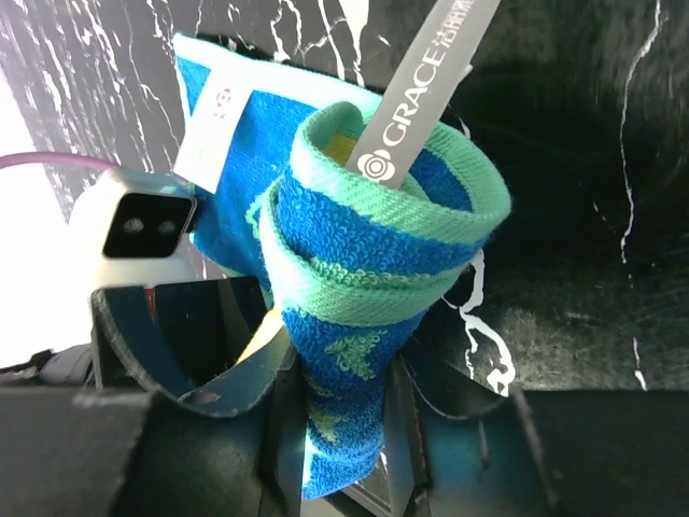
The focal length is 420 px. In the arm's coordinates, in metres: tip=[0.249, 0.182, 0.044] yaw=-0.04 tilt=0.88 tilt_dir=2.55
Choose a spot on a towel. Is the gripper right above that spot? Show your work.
Towel: pixel (355, 255)
Spot straight below the gripper: (405, 284)
Error right in the image ≈ 0.043 m (measured in the arm's xy plane; from this camera angle, the point appears left of the landing spot)
Error up in the image ≈ 0.051 m
Image right, in the arm's axes = (cos(yaw), sin(yaw)) = (cos(-0.04), sin(-0.04)) = (0.999, -0.040)
Image up, in the arm's axes = (-sin(yaw), cos(yaw)) = (0.040, 0.999)
Move = error right * image right + error up * image up = 0.043 * (0.999, -0.040) + 0.051 * (0.040, 0.999) = (0.045, 0.049) m
Goal = tip + move = (0.249, 0.182) + (0.045, 0.049) = (0.294, 0.231) m
Length of the move = sqrt(0.045^2 + 0.049^2) = 0.067 m
Lined up (within 0.02 m)? 0.067 >= 0.02, so no
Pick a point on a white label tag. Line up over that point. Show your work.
White label tag: pixel (223, 97)
Spot straight below the gripper: (405, 284)
Error right in the image ≈ -0.102 m
Error up in the image ≈ 0.066 m
Image right, in the arm's axes = (cos(yaw), sin(yaw)) = (cos(-0.04), sin(-0.04)) = (0.999, -0.040)
Image up, in the arm's axes = (-sin(yaw), cos(yaw)) = (0.040, 0.999)
Move = error right * image right + error up * image up = -0.102 * (0.999, -0.040) + 0.066 * (0.040, 0.999) = (-0.099, 0.070) m
Goal = tip + move = (0.249, 0.182) + (-0.099, 0.070) = (0.150, 0.252) m
Length of the move = sqrt((-0.099)^2 + 0.070^2) = 0.121 m
Lined up before moving (within 0.02 m)? 0.121 >= 0.02, so no
